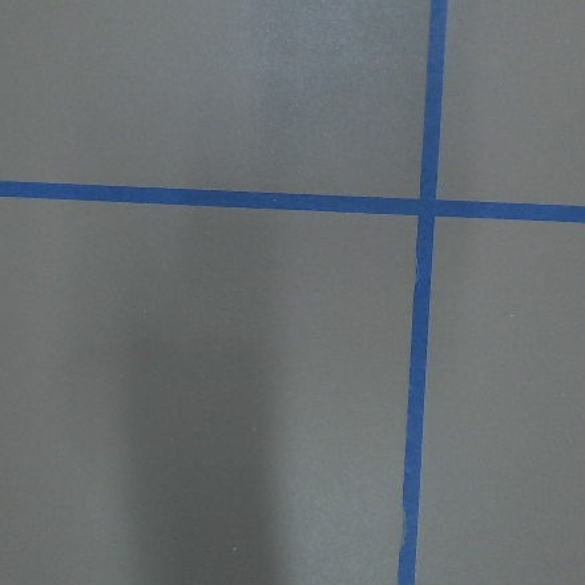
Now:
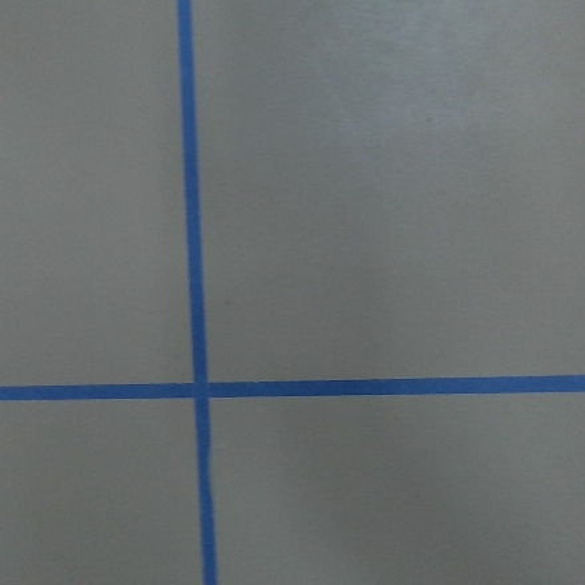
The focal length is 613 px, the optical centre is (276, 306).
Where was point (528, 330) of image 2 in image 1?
[115, 143]
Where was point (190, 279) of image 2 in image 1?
out of view
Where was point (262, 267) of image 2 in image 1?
out of view
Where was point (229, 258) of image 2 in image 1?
out of view
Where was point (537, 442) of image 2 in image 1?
[114, 250]
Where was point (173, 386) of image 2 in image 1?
out of view
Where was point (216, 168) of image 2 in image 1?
out of view
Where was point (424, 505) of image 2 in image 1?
[6, 307]
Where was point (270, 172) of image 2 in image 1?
out of view
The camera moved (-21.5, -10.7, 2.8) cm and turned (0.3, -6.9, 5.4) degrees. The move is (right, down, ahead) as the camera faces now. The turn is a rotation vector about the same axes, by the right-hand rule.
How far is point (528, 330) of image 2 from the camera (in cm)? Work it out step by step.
In image 1: (115, 143)
Lens distortion: small
With the camera's turn undone = (115, 143) rotated by (-0.3, 6.9, -5.4) degrees = (178, 163)
Disparity in x = 178 - 528 = -350 px
Pixels from centre = 178 - 276 = -98 px
Depth = (focal length * move right - pixels from centre * move ahead) / disparity = (613 * (-21.5) - (-98) * 2.8) / (-350) = (-13179.5 - (-274.4)) / (-350) = -12905.1 / (-350) = 36.9 cm
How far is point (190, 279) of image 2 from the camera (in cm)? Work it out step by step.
In image 1: out of view, so can't triangulate
Depth: about 40.6 cm
